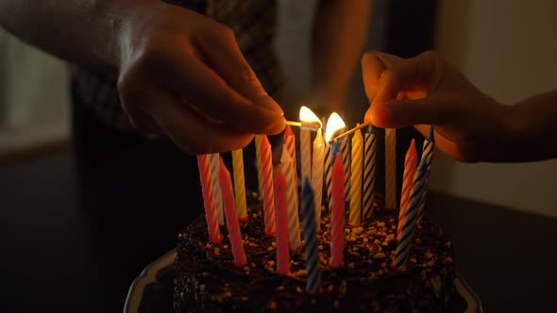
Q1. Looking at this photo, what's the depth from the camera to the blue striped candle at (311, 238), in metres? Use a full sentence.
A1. Looking through the camera, the blue striped candle at (311, 238) is about 0.327 m away.

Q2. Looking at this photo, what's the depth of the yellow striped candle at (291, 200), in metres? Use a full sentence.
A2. Looking through the camera, the yellow striped candle at (291, 200) is about 0.357 m away.

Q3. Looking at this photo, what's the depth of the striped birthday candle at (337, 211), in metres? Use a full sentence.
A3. Looking through the camera, the striped birthday candle at (337, 211) is about 0.349 m away.

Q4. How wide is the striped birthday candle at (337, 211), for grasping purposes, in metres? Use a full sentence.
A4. For the striped birthday candle at (337, 211), the width is 0.006 m.

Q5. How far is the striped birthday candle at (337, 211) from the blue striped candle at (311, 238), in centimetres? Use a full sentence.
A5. Going straight from the striped birthday candle at (337, 211) to the blue striped candle at (311, 238) covers 2.8 cm.

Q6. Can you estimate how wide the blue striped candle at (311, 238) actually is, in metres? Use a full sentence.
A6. A gripper closing on the blue striped candle at (311, 238) needs an opening of about 0.005 m.

